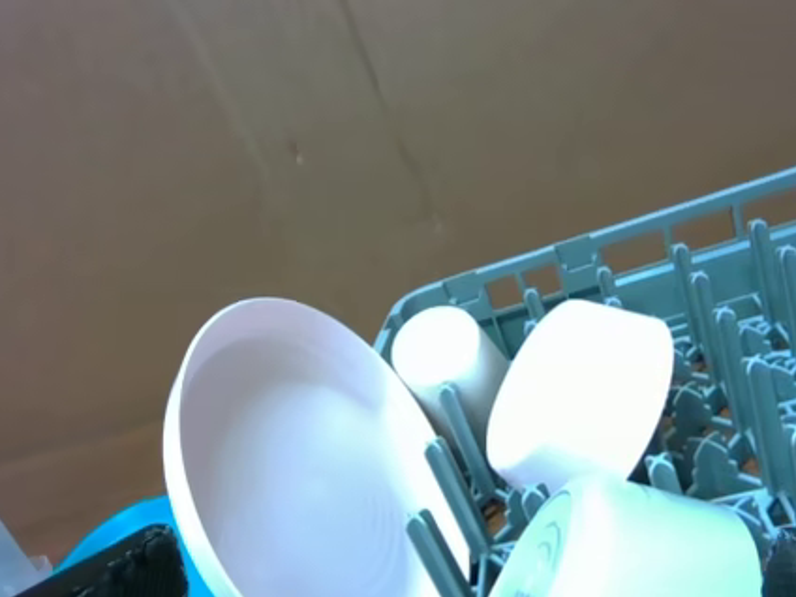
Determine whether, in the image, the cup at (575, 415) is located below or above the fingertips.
In the image, the cup at (575, 415) is above the fingertips.
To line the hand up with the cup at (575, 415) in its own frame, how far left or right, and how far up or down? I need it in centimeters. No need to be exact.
Move 5 cm right and 8 cm down.
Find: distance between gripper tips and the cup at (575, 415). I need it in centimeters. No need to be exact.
It's 18 cm.
